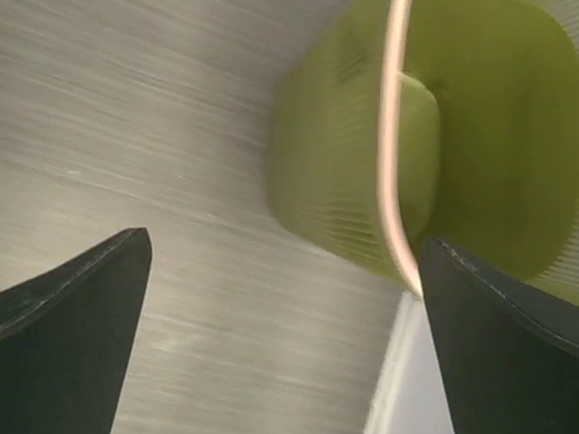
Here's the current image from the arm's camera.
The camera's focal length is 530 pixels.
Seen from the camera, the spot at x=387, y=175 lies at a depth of 267 mm.
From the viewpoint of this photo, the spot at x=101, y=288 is 114 mm away.
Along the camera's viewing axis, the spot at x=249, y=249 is 551 mm out.
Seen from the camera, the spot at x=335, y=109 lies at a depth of 355 mm.
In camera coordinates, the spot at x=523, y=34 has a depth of 436 mm.
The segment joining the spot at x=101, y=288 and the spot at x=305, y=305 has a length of 468 mm.
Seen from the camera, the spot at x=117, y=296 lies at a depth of 125 mm.
